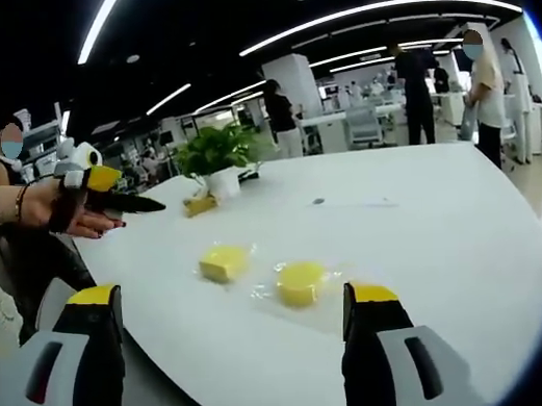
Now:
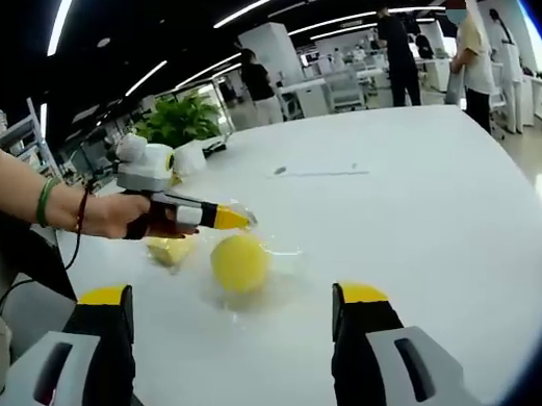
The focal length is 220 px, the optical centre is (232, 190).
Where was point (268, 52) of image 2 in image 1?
[290, 83]
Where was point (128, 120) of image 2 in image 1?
[146, 139]
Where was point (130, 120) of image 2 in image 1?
[148, 139]
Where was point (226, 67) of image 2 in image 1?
[246, 95]
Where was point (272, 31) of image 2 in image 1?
[294, 63]
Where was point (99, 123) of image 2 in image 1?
[117, 138]
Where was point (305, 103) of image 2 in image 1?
[325, 137]
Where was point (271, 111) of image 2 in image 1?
[291, 143]
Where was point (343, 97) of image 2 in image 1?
[362, 132]
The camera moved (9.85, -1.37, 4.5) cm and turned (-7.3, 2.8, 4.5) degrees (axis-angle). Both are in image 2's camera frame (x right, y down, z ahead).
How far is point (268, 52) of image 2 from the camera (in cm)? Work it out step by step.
Same point in image 1: (290, 83)
Lens distortion: too large to triangulate
Depth ≈ 482.8 cm
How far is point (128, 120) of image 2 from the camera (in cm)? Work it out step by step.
Same point in image 1: (146, 139)
Lens distortion: too large to triangulate
Depth ≈ 604.6 cm
